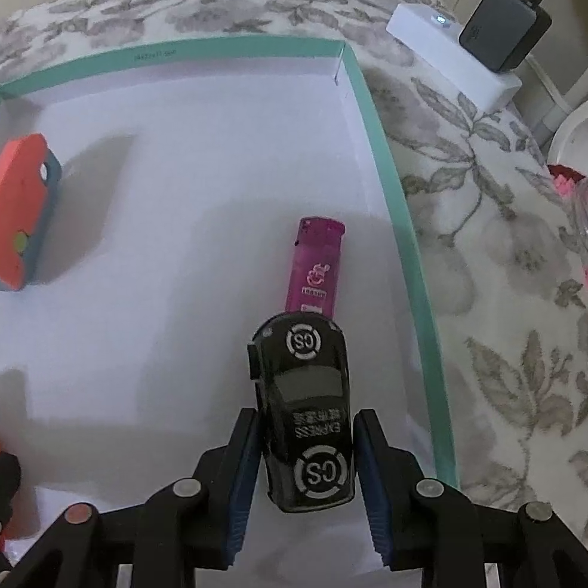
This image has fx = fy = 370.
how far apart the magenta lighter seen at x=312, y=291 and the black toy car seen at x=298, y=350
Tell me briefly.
Around 3.5 cm.
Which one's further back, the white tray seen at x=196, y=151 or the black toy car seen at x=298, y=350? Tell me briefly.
It would be the white tray.
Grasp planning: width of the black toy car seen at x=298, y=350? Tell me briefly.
Looks like 2.8 cm.
